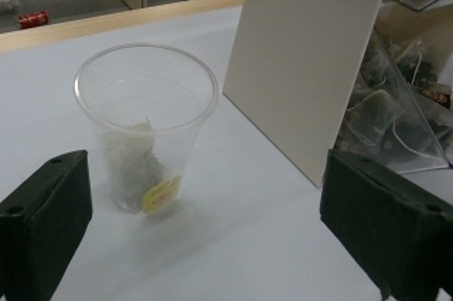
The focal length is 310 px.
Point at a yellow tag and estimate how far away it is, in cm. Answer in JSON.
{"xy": [160, 192], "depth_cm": 19.1}
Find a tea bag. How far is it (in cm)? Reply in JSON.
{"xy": [132, 168], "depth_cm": 16.0}
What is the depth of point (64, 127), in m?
0.25
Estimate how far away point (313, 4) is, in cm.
18.6
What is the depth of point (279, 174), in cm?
24.3
